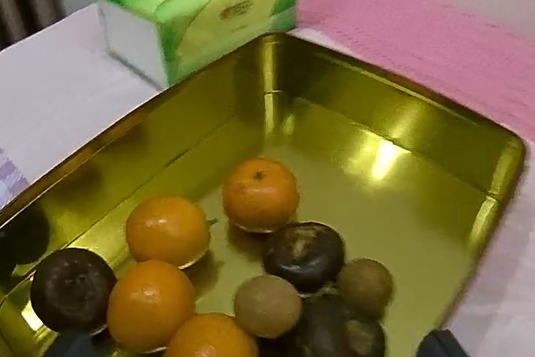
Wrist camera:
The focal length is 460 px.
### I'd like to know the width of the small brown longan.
~0.025 m

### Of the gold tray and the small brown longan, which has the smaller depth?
the small brown longan

